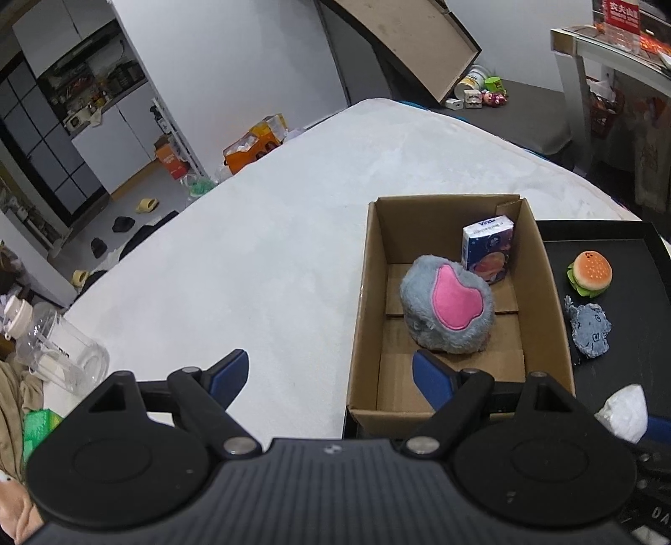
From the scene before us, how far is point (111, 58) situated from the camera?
165.9 centimetres

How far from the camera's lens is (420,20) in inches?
23.75

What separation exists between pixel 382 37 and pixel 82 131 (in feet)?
7.890

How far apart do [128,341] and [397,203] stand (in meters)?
0.457

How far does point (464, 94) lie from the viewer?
0.633 meters

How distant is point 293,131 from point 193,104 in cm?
52.4

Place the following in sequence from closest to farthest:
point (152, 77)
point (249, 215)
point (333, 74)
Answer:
point (249, 215) < point (152, 77) < point (333, 74)

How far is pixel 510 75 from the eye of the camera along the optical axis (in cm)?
70.3

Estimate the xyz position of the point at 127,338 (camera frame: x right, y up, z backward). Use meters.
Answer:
(-0.339, -0.100, -0.436)

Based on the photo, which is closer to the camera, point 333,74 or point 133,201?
point 333,74

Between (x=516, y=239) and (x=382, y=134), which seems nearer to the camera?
(x=516, y=239)

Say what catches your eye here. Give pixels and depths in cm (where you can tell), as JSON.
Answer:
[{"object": "open cardboard box", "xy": [365, 293], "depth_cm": 23.2}, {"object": "clear plastic bottle", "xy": [54, 348]}, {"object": "blue-grey plush", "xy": [589, 331], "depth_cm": 22.1}, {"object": "white padded table", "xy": [251, 251], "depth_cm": 46.5}, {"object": "white soft pack", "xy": [625, 413]}, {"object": "black tray", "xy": [608, 234]}]

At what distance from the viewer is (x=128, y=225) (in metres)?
1.668

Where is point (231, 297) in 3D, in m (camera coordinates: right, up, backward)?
(-0.136, -0.026, -0.417)

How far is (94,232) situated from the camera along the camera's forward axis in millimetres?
1916

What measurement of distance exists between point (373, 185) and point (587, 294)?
35.0cm

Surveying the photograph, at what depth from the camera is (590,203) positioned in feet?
1.042

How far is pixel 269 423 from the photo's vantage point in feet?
0.948
